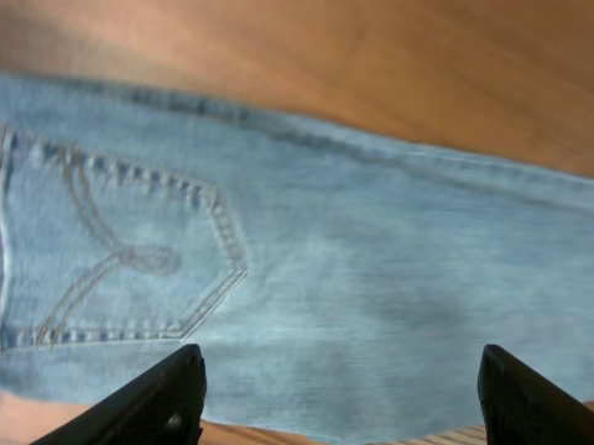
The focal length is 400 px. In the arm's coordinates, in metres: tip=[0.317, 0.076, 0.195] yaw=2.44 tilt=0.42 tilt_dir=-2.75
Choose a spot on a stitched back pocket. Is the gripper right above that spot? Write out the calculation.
Stitched back pocket: pixel (118, 263)
Spot straight below the gripper: (288, 244)
Error right in the picture ≈ -0.117 m
Error up in the picture ≈ -0.011 m
Picture right, in the arm's axes = (cos(yaw), sin(yaw)) = (cos(2.44), sin(2.44)) = (-0.764, 0.645)
Picture up, in the arm's axes = (-sin(yaw), cos(yaw)) = (-0.645, -0.764)
Move = error right * picture right + error up * picture up = -0.117 * (-0.764, 0.645) + (-0.011) * (-0.645, -0.764) = (0.096, -0.067) m
Target = tip + move = (0.317, 0.076) + (0.096, -0.067) = (0.413, 0.009) m
Distance to move = sqrt(0.096^2 + (-0.067)^2) = 0.117 m
Lined up (within 0.02 m)? 0.117 >= 0.02, so no
